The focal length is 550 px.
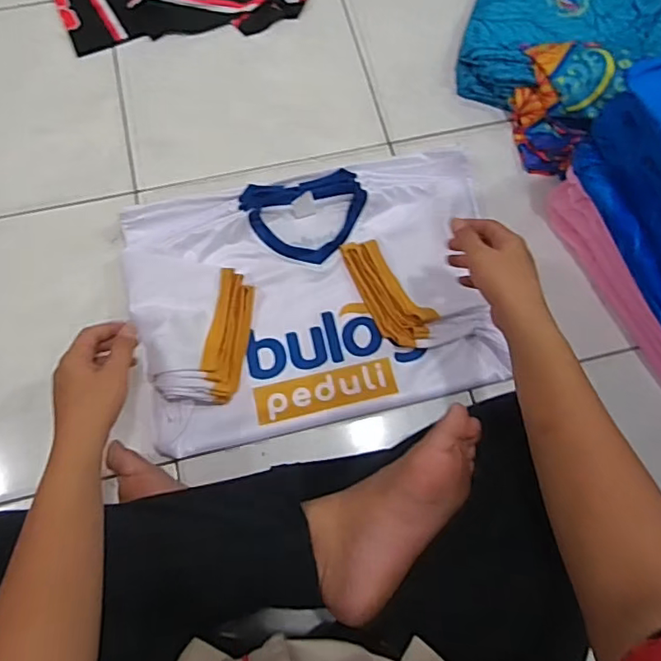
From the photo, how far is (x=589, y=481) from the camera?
48.8 cm

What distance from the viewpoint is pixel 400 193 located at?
801mm

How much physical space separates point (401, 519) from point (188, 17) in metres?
0.850

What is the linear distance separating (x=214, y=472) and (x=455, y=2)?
859 millimetres

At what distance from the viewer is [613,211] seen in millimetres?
708

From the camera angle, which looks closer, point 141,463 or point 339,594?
point 339,594

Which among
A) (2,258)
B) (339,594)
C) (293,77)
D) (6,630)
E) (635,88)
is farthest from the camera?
(293,77)

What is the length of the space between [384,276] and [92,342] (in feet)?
1.239

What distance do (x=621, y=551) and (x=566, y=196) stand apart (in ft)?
1.612

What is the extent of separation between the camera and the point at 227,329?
0.724 metres

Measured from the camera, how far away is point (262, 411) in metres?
0.722

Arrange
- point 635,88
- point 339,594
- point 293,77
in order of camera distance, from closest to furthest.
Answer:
point 339,594
point 635,88
point 293,77

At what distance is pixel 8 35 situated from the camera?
34.28 inches

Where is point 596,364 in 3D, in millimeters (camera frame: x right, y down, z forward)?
(407, 49, 848)

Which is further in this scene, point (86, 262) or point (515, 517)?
point (86, 262)

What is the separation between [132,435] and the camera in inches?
28.18

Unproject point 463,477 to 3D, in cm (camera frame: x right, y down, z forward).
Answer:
(13.4, 14.6, 56.2)

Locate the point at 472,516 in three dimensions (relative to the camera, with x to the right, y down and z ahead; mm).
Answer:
(174, 225, 687)

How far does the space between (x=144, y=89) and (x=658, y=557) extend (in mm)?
901

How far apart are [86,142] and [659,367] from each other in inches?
35.36

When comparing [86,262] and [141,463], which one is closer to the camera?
[141,463]

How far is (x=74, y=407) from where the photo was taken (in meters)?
0.528

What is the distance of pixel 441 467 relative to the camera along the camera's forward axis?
549 mm
